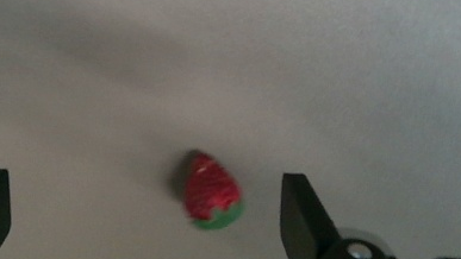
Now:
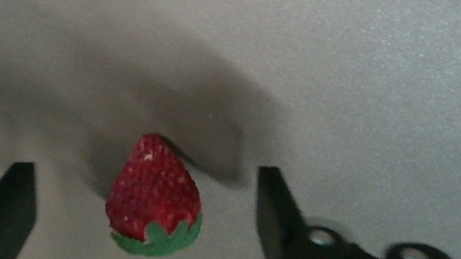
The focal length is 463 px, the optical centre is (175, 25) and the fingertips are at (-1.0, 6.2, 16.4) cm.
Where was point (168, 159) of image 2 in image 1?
[215, 168]
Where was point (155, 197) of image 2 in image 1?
[213, 193]
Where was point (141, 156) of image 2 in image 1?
[198, 169]
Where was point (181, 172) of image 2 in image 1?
[224, 174]
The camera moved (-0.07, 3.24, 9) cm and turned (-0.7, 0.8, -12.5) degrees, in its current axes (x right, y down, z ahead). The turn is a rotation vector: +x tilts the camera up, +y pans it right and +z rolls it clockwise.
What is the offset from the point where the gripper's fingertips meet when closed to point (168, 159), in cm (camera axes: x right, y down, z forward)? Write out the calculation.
Same point in image 1: (215, 168)
Lens distortion: small, but the point shifts too little to triangulate reliably
Estimated depth ≈ 14.6 cm
Right of the camera = (x - centre x) × depth / focal length = (168 - 175) × 14.6 / 463 = -0.2 cm
Down from the camera = (y - centre y) × depth / focal length = (159 - 25) × 14.6 / 463 = 4.2 cm
From the fingertips = (right, down, depth) - fingertips = (-0.2, 4.2, 14.6) - (-1.0, 6.2, 16.4) = (0.8, -2.0, -1.8) cm
Would the fingertips close on that exact spot? no
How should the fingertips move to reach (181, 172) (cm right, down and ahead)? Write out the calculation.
Same point in image 1: (224, 174)
Lens distortion: small
Without the rotation = (224, 174) rotated by (0.7, -0.8, 12.5) degrees = (185, 174)
Parallax in x = 185 - 181 = 4 px, too small to triangulate
Estimated depth ≈ 14.5 cm
Right of the camera = (x - centre x) × depth / focal length = (181 - 175) × 14.5 / 463 = 0.2 cm
Down from the camera = (y - centre y) × depth / focal length = (172 - 25) × 14.5 / 463 = 4.6 cm
From the fingertips = (right, down, depth) - fingertips = (0.2, 4.6, 14.5) - (-1.0, 6.2, 16.4) = (1.2, -1.6, -1.9) cm
Would the fingertips close on that exact spot? maybe
